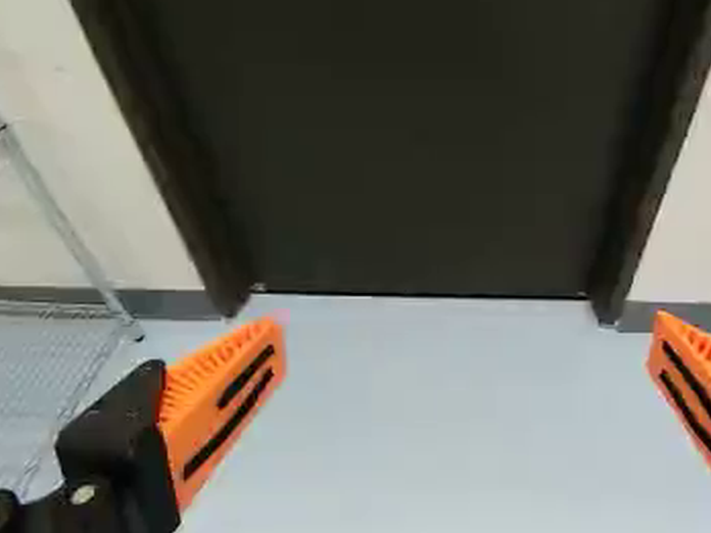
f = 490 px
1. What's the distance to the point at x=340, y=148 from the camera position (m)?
roughly 1.009 m
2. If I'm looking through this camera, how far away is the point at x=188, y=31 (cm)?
roughly 90.5 cm
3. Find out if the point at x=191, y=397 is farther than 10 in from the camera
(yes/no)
no
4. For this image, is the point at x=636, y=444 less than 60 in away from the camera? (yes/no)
yes
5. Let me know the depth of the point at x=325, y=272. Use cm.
roughly 126.2 cm
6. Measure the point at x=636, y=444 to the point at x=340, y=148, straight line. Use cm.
roughly 84.6 cm
